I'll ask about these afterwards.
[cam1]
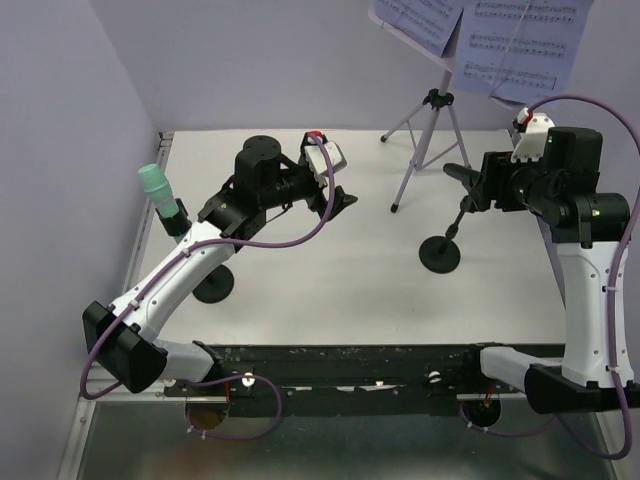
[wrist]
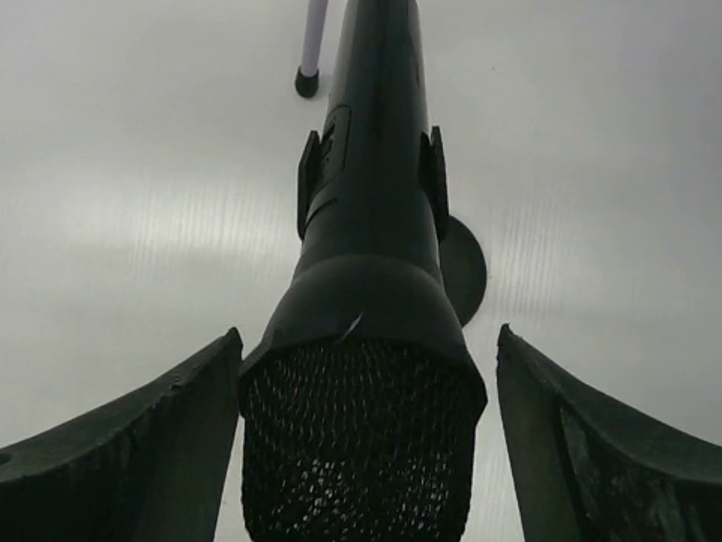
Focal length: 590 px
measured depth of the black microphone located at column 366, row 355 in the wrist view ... 3.9 inches
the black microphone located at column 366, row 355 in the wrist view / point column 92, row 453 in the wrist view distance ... 1.7 inches
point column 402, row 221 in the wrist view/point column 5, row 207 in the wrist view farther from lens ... point column 5, row 207 in the wrist view
